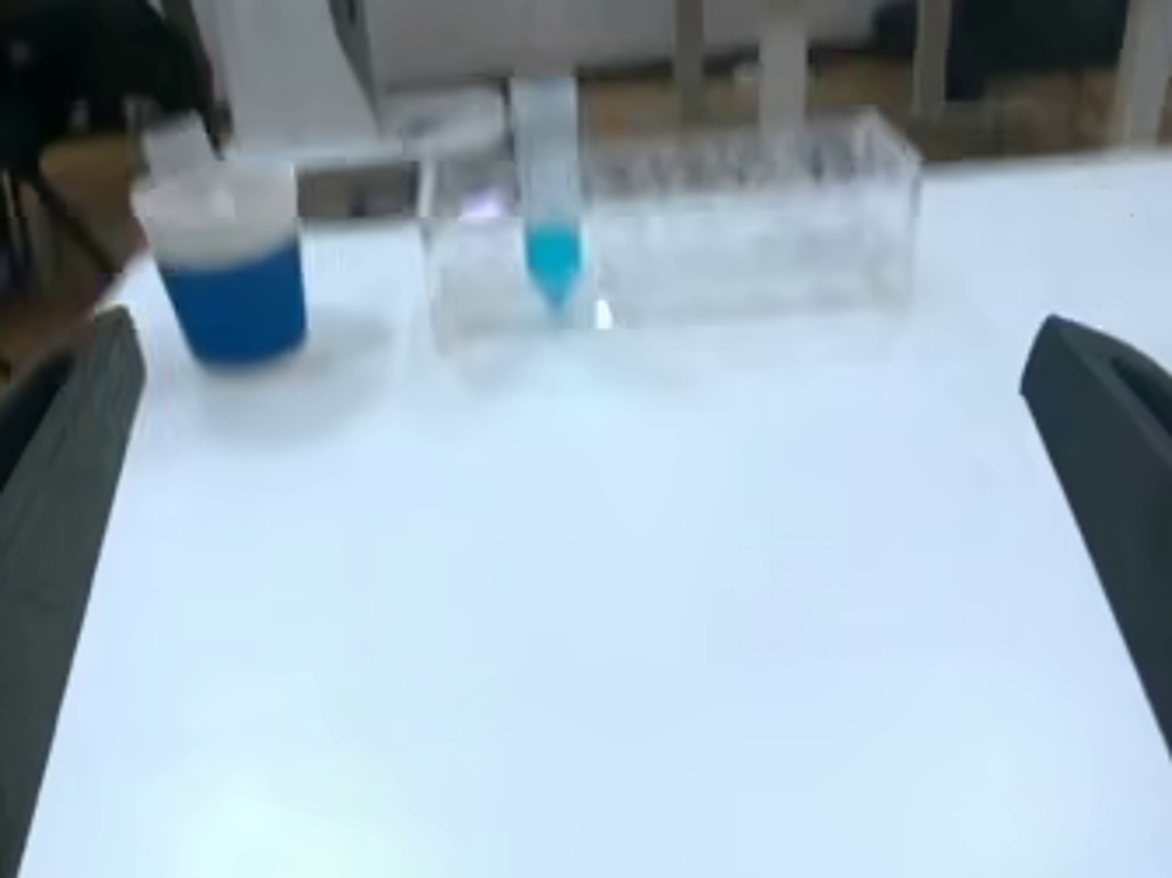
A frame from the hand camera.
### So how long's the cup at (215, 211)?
End to end, the cup at (215, 211) spans about 9.7 cm.

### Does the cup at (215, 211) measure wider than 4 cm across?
yes

